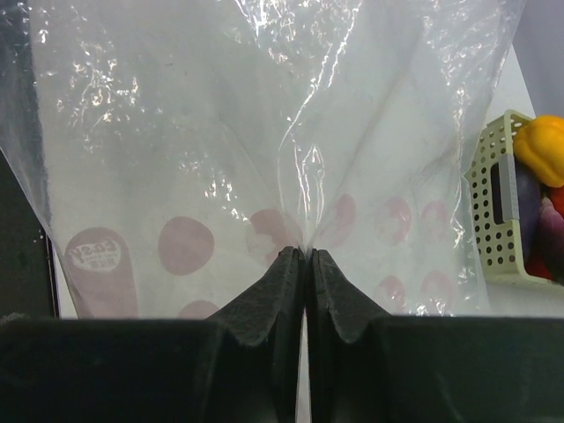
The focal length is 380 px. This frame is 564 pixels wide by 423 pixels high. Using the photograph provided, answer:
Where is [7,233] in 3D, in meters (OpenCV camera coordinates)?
(-0.198, 0.016, 0.290)

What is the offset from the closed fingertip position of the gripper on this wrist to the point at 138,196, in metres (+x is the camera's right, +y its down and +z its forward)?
(-0.101, -0.027, 0.105)

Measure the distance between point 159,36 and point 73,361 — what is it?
258 mm

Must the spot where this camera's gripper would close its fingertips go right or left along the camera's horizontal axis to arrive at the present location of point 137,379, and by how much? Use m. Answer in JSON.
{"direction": "left", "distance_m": 0.020}

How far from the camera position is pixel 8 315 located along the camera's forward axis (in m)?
0.277

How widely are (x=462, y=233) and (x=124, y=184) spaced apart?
0.365 meters

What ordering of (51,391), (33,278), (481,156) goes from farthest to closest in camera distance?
(481,156), (33,278), (51,391)

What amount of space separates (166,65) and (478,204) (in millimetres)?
394

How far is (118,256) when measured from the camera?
252 millimetres

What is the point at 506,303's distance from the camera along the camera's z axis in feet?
1.570

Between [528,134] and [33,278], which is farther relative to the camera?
[528,134]

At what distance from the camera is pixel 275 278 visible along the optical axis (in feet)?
0.351

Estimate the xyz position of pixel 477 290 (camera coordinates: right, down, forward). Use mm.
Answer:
(227, 92, 427)

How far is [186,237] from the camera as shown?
254 mm

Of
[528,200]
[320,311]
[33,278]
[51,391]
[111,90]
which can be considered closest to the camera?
[51,391]

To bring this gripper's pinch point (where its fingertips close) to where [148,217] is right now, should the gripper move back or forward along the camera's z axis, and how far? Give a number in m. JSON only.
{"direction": "forward", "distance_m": 0.105}

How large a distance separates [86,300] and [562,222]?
1.639ft

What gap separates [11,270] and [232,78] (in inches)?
8.17

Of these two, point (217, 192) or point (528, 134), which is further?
point (528, 134)

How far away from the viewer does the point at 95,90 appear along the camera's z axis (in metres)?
0.254

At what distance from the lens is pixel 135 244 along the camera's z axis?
0.830 feet

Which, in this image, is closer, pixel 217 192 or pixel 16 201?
pixel 217 192

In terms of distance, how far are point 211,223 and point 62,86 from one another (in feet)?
0.428

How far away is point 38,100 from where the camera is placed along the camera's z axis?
258mm

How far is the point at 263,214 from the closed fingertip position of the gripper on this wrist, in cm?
10.7

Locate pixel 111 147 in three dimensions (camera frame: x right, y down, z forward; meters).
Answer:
(-0.109, -0.041, 0.254)

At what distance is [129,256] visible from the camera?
0.828ft
